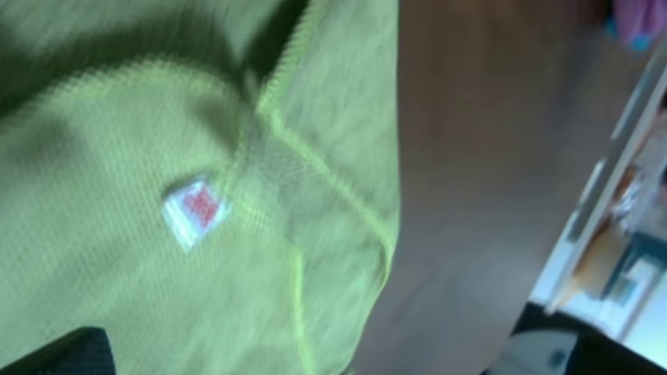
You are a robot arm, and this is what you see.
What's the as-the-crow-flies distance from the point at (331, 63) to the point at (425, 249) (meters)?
It's about 0.224m.
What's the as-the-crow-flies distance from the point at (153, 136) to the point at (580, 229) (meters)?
It's about 1.103m.
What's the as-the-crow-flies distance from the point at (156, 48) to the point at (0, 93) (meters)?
It's about 0.039m.
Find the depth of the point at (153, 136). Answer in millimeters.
That's 135mm.
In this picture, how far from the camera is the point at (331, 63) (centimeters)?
Somewhere near 17.5cm.
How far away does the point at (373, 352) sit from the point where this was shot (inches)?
About 15.0in from the camera.
